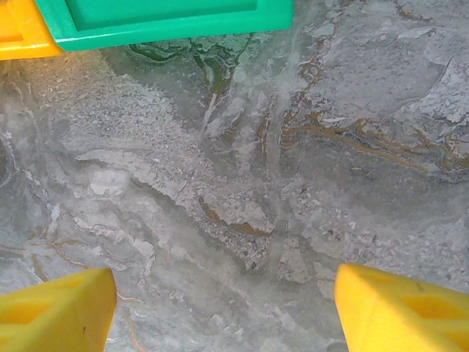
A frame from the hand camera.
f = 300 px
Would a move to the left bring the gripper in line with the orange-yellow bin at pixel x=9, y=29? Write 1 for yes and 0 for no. 1
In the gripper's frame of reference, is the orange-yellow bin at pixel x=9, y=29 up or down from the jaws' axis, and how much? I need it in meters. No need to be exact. 0.07 up
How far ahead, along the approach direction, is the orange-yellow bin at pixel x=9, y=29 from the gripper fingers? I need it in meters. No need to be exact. 0.10
